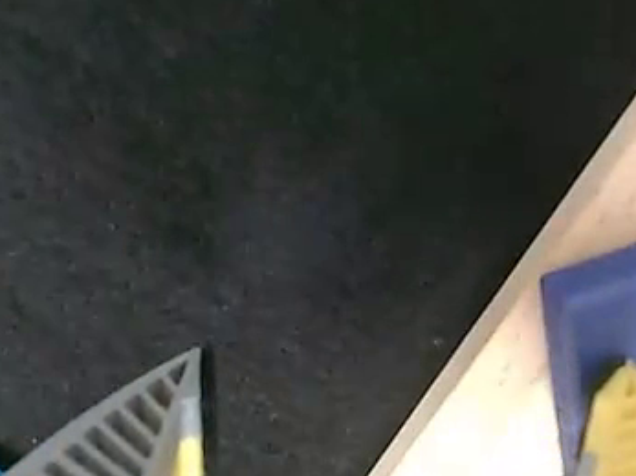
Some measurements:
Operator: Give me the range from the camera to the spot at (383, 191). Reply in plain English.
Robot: The spot at (383, 191) sits about 12.0 centimeters away.
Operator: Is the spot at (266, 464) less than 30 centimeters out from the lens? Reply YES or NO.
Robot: YES
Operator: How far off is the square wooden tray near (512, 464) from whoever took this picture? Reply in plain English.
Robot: 13.2 centimeters, roughly.
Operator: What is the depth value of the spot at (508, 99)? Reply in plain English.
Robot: It's about 11.5 centimeters away.
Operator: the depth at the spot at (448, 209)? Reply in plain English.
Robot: Somewhere near 12.0 centimeters.
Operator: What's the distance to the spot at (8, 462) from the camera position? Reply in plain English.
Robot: Approximately 14.0 centimeters.
